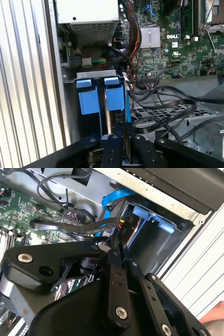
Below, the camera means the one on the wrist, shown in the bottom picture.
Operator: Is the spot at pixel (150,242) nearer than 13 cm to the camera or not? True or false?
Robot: False.
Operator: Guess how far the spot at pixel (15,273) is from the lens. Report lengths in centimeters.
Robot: 6.5 cm.
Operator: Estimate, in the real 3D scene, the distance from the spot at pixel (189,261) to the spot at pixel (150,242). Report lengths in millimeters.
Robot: 163 mm.
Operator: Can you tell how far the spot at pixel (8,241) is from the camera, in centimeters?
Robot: 30.6 cm.
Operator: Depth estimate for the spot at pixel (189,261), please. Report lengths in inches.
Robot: 12.9 in.
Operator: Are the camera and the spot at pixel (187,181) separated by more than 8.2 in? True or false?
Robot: False.
